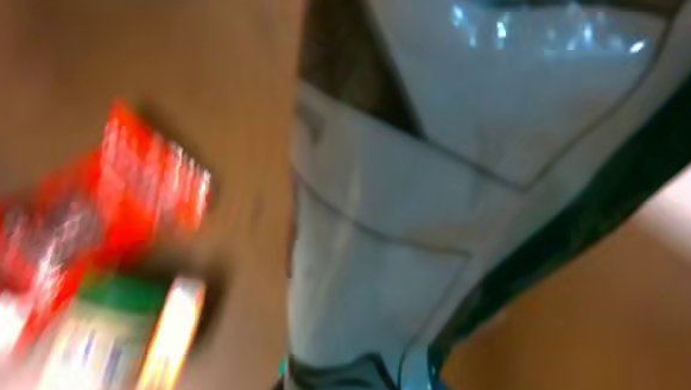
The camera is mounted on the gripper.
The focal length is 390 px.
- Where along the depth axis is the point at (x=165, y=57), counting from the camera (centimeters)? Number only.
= 39.5
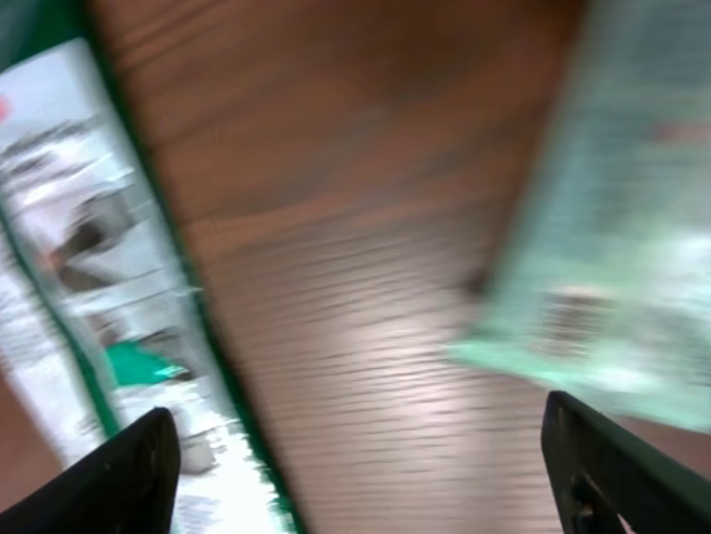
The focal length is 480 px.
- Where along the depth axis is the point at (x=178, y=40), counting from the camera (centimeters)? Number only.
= 16.4
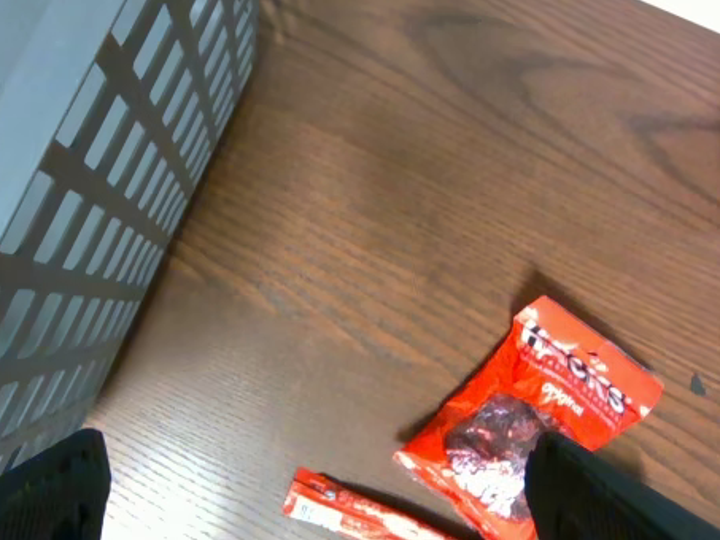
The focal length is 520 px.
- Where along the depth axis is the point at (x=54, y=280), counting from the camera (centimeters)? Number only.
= 17.8
